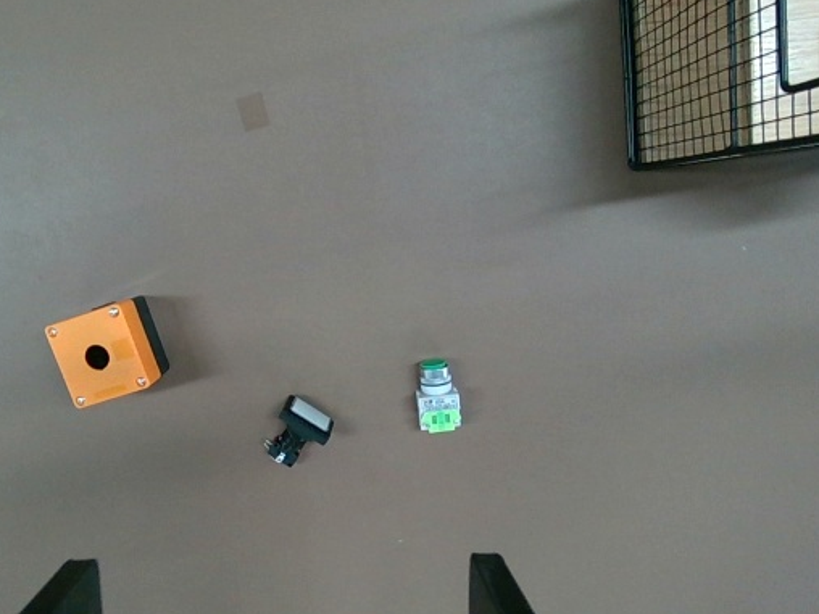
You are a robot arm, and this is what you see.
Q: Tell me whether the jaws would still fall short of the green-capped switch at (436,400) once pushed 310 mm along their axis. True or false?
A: True
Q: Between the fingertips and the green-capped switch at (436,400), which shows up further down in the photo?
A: The fingertips
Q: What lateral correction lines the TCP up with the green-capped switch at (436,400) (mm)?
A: Right: 108 mm
